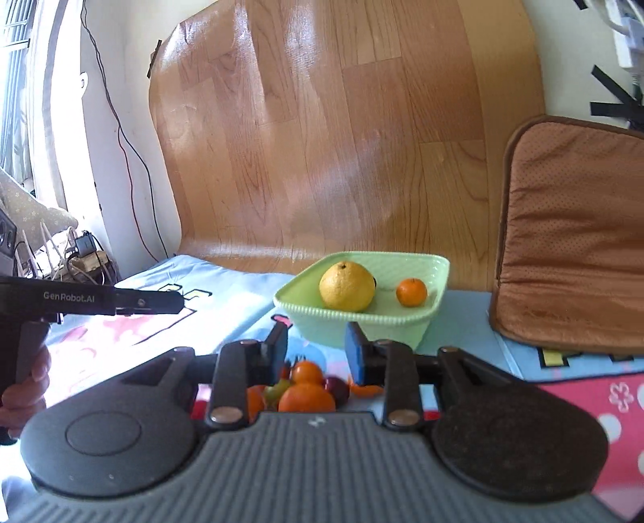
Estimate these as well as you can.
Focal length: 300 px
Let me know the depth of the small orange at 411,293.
approx. 34.2 centimetres

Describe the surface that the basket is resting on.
It is resting on a colourful printed cloth, mostly light blue and pink.

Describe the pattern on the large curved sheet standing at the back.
Wood-grain planks

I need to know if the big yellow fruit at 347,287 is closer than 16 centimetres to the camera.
nope

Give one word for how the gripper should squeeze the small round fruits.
Gently

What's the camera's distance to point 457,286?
approx. 39.3 centimetres

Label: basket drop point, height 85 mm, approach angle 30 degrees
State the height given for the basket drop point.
The height given for the basket drop point is 85 mm.

